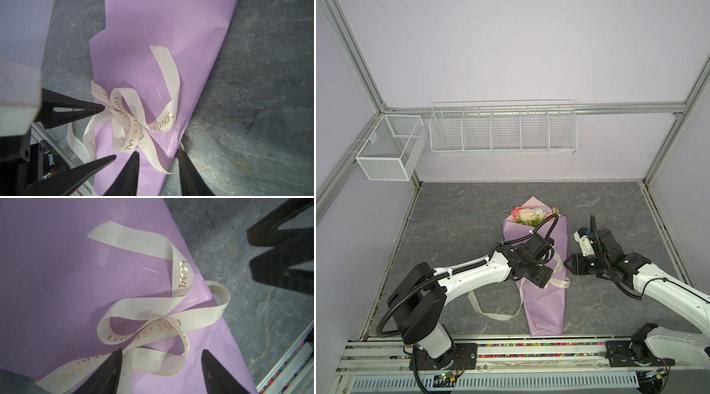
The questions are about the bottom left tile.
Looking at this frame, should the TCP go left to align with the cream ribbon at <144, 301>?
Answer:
yep
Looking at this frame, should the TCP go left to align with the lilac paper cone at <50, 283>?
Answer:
yep
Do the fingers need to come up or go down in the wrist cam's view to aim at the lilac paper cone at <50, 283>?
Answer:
up
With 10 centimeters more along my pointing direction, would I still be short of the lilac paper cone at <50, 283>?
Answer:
nope
